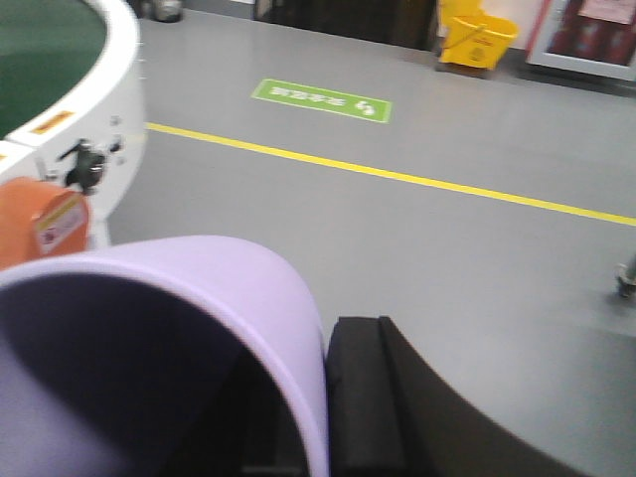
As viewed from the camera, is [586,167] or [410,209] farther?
[586,167]

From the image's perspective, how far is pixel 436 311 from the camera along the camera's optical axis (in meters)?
1.648

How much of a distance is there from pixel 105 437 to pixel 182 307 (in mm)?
44

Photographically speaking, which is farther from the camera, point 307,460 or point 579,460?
point 579,460

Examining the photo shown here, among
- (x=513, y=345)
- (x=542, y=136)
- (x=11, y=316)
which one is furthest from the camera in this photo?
(x=542, y=136)

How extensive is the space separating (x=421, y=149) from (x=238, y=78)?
1.230 m

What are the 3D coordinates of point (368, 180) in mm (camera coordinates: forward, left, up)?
(2231, -229, 192)

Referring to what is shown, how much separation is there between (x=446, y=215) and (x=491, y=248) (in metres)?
0.241

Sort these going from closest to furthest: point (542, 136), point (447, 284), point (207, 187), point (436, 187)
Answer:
1. point (447, 284)
2. point (207, 187)
3. point (436, 187)
4. point (542, 136)

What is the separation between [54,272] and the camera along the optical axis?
0.092 meters

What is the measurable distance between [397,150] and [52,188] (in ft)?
6.440

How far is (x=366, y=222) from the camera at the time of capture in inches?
78.32

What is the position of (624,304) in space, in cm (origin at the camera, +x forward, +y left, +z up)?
(177.7, -110.3, -29.7)

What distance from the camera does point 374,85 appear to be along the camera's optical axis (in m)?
3.080

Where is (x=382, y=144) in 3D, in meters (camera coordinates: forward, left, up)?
(2.508, -0.328, 0.399)

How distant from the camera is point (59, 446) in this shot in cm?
12.2

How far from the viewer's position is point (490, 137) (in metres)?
2.682

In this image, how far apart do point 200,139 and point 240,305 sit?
7.778 feet

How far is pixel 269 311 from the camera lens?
10.2cm

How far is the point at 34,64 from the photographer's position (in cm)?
105.4

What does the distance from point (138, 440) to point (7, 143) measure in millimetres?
735

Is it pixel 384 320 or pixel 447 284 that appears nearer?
pixel 384 320

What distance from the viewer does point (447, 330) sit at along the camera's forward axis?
5.213ft
